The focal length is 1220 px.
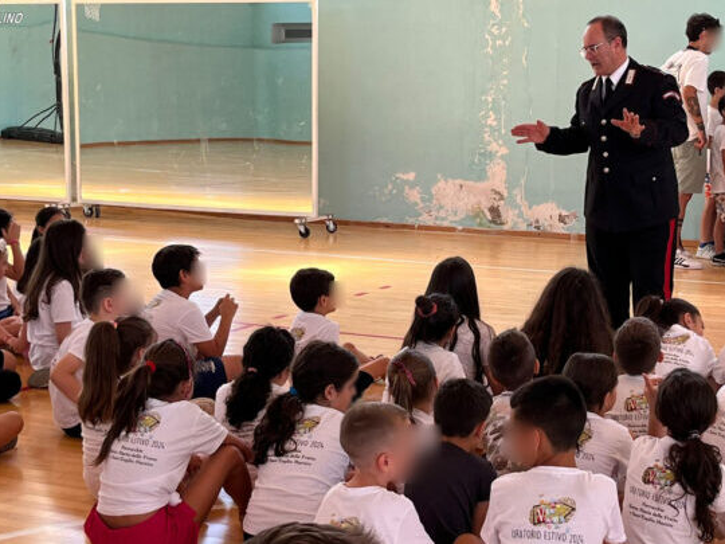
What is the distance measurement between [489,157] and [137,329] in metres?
5.83

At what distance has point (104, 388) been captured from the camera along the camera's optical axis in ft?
12.0

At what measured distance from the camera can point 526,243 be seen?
9.00m

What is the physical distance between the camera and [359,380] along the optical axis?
436 cm

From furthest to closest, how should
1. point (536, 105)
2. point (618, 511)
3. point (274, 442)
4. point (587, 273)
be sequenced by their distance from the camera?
point (536, 105) > point (587, 273) > point (274, 442) > point (618, 511)

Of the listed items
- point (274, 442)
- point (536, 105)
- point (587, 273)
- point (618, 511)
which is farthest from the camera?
point (536, 105)

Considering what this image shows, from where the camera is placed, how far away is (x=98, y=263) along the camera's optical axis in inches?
201

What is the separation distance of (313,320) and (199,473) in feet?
3.63

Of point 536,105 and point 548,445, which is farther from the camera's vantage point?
point 536,105

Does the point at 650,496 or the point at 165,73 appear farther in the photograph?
the point at 165,73

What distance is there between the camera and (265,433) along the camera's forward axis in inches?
125

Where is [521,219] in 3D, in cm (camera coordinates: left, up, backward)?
(-122, 40, -931)

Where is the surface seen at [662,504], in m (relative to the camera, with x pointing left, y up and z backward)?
(-0.71, -0.55, -2.88)

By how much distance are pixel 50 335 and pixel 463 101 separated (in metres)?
5.09

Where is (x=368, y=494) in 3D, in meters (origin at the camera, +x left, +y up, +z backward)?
(-0.01, -0.47, -2.59)

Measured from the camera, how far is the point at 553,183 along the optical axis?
361 inches

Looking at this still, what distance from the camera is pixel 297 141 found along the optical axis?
944 cm

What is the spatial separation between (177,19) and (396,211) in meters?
2.29

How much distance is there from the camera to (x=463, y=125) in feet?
30.7

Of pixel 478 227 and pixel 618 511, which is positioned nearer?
pixel 618 511

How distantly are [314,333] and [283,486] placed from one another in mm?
1232

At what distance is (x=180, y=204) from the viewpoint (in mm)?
9923

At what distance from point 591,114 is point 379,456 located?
272 centimetres
